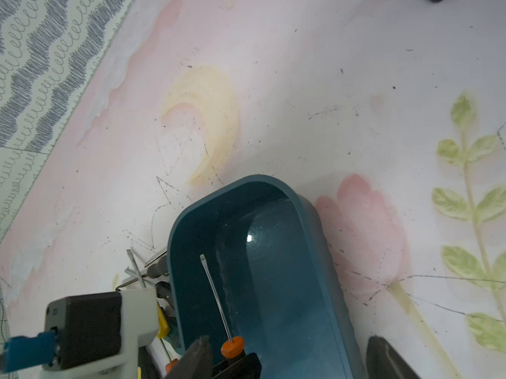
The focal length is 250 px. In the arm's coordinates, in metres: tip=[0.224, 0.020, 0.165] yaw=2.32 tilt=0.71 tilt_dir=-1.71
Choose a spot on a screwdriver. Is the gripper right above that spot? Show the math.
Screwdriver: pixel (234, 347)
Where the gripper would land: (369, 280)
Gap right in the picture ≈ -0.102 m
Gap up in the picture ≈ -0.053 m
Picture right, in the arm's axes = (cos(yaw), sin(yaw)) = (cos(2.32), sin(2.32)) = (-0.681, 0.732)
Picture up, in the arm's axes = (-sin(yaw), cos(yaw)) = (-0.732, -0.681)
Move = gap right · picture right + gap up · picture up = -0.102 · (-0.681, 0.732) + (-0.053) · (-0.732, -0.681) = (0.108, -0.039) m
Target = tip + move = (0.224, 0.020) + (0.108, -0.039) = (0.332, -0.019) m
Length of the move = √(0.108² + (-0.039)²) = 0.115 m
Lined up (within 0.02 m)? 0.115 ≥ 0.02, so no
